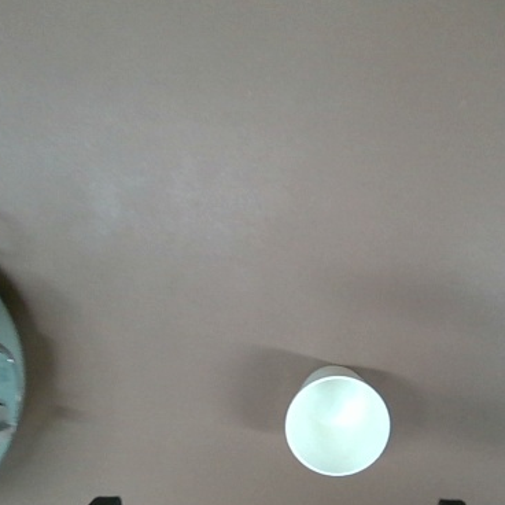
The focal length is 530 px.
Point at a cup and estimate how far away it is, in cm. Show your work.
Location: (338, 423)
Endpoints: (300, 389), (373, 462)
Size in the image = sqrt((373 - 300)^2 + (462 - 389)^2) = 103 px
Real size: about 7.7 cm
Depth = focal length * real size / size in the image = 530 * 7.7 / 103 = 39.6 cm
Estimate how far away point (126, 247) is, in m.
0.454
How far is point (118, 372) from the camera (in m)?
0.471
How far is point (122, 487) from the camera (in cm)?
48.8
